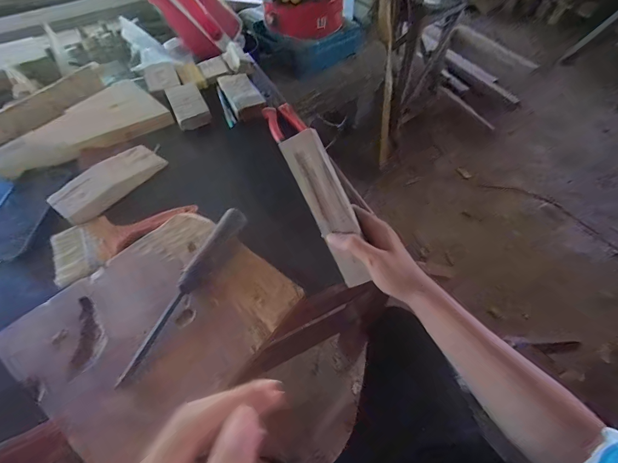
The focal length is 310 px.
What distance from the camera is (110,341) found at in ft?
1.130

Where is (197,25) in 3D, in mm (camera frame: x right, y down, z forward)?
(-277, -511, 782)

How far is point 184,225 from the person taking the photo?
434 mm

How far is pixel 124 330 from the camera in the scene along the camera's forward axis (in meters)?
0.351

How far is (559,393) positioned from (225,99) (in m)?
0.683

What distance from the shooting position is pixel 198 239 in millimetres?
423

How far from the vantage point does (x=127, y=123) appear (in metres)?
0.555

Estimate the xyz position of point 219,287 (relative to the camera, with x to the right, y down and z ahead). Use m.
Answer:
(-0.109, 0.069, 0.384)

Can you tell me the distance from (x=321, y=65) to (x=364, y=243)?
77.0 cm

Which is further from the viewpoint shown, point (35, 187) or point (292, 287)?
point (35, 187)

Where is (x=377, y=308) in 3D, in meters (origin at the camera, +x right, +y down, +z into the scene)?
(0.125, 0.141, 0.574)

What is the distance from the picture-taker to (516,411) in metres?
0.342

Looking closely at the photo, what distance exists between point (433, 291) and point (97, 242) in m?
0.441

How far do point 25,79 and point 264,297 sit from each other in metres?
0.784

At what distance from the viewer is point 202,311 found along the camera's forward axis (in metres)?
0.369

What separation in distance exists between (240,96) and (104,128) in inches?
9.73

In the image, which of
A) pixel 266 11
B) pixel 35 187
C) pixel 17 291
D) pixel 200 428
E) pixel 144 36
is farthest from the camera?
pixel 266 11

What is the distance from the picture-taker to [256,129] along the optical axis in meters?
0.582

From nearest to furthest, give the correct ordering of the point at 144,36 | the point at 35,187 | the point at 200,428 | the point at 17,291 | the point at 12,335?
the point at 200,428
the point at 12,335
the point at 17,291
the point at 35,187
the point at 144,36

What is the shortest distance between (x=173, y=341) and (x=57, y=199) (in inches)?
11.10

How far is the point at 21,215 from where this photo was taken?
1.519 feet

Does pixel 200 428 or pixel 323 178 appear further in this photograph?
pixel 323 178
